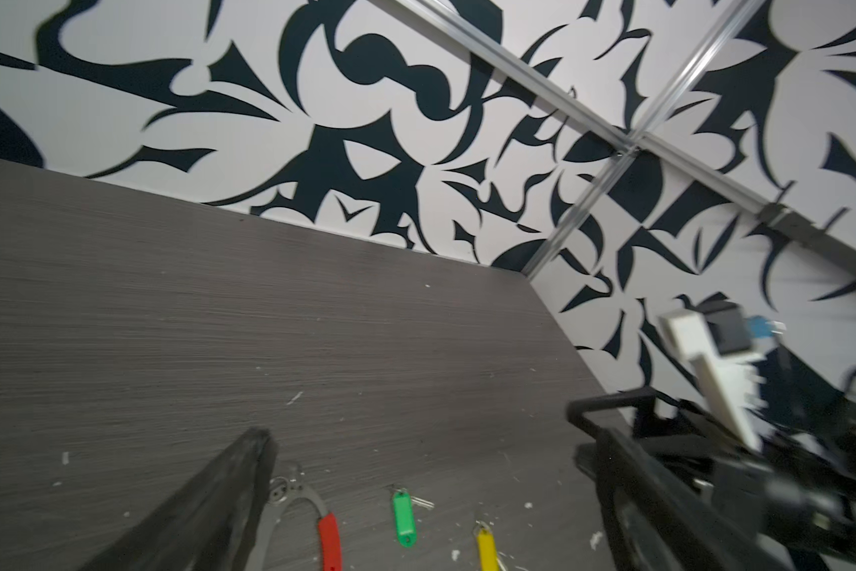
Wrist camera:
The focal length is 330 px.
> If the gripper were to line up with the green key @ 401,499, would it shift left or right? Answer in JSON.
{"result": "left"}
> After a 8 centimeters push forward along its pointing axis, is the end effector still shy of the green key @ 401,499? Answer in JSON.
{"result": true}
